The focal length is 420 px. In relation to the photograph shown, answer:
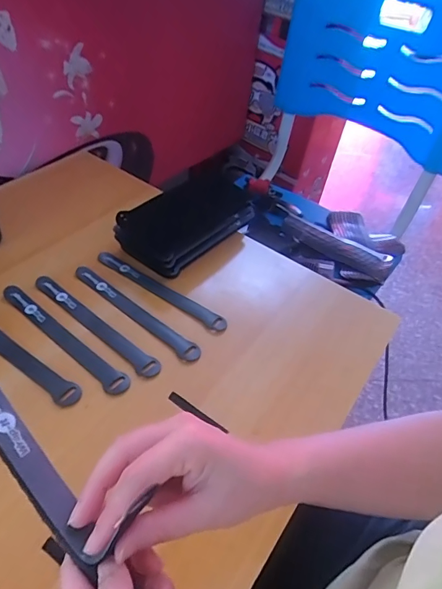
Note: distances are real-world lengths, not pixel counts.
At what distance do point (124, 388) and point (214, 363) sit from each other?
10.4 cm

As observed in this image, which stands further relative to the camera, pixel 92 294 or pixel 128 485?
pixel 92 294

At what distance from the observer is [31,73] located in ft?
2.359

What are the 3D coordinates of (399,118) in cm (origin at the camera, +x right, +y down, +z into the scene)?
(44.8, -44.2, 105.3)

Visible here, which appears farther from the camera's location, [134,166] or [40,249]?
[134,166]

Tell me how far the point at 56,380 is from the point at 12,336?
8.3 cm

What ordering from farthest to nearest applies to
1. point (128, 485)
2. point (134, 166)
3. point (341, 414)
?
point (134, 166)
point (341, 414)
point (128, 485)

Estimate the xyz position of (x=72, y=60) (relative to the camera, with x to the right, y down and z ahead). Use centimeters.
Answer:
(-27.3, -42.9, 77.0)

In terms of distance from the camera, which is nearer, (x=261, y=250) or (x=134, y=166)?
(x=261, y=250)

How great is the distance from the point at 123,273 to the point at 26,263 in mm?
131

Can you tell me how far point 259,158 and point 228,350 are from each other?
104.1 cm

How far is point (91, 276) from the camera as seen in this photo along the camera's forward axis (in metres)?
0.549

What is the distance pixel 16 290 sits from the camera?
520 mm

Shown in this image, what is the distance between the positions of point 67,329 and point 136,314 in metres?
0.081

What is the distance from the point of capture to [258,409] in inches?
17.60

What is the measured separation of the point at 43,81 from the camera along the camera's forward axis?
2.441 ft

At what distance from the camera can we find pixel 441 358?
134.0cm

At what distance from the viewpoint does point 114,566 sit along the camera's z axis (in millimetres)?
225

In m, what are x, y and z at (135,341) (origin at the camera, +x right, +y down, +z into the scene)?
(-0.098, 0.053, 0.478)

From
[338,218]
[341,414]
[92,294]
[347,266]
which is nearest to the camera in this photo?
[341,414]

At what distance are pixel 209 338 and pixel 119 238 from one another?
0.187 meters

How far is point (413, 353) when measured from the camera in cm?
130.3

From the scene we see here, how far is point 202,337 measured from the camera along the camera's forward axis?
1.635ft
